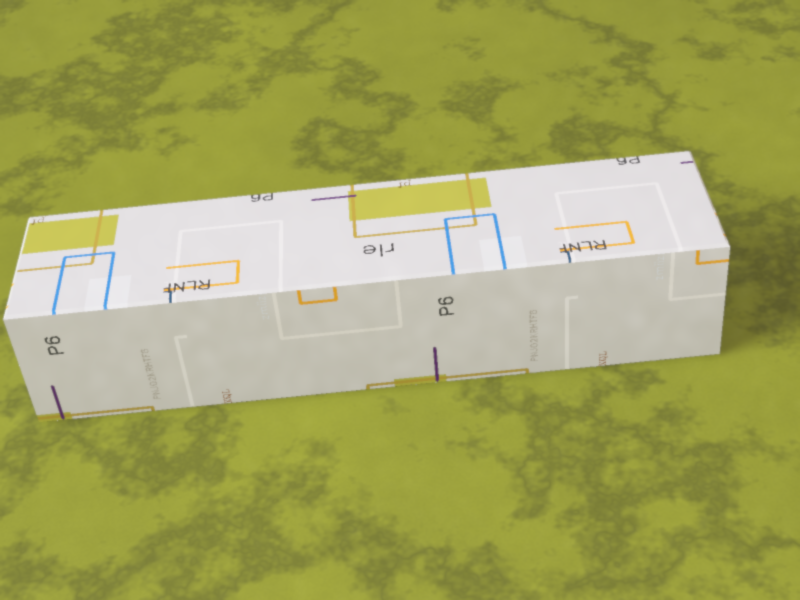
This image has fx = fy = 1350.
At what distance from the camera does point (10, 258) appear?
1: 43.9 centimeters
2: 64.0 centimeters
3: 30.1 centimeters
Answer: 1
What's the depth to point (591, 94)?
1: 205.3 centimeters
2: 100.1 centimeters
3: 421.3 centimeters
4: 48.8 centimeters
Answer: 4
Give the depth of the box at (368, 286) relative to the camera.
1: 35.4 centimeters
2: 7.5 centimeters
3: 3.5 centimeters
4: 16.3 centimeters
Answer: 1
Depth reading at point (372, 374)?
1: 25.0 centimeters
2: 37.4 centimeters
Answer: 2
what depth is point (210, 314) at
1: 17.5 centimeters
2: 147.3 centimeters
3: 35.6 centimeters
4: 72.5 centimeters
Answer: 3
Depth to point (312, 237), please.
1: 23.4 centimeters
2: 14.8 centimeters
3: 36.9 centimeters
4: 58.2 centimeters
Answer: 3
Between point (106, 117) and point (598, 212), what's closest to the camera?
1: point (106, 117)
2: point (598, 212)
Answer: 2
